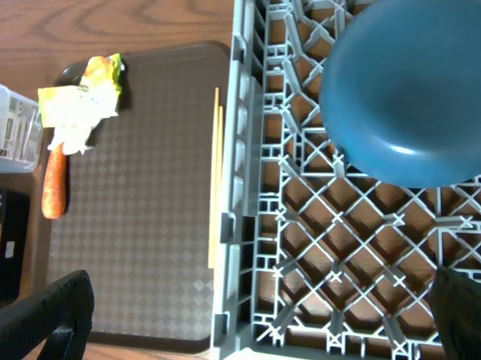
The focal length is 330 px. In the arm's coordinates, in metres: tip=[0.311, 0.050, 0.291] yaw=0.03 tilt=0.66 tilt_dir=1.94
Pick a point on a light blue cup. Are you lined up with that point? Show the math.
Light blue cup: pixel (434, 76)
Spot straight below the gripper: (330, 255)
Error right in the picture ≈ 0.099 m
Error up in the picture ≈ 0.153 m
Picture right, in the arm's axes = (cos(yaw), sin(yaw)) = (cos(0.03), sin(0.03)) = (1.000, 0.030)
Picture up, in the arm's axes = (-sin(yaw), cos(yaw)) = (-0.030, 1.000)
Move = error right * picture right + error up * picture up = 0.099 * (1.000, 0.030) + 0.153 * (-0.030, 1.000) = (0.094, 0.156) m
New position = tip + move = (0.311, 0.050) + (0.094, 0.156) = (0.405, 0.206) m
Distance to move = sqrt(0.094^2 + 0.156^2) = 0.182 m
Lined up (within 0.02 m)? 0.182 >= 0.02, so no
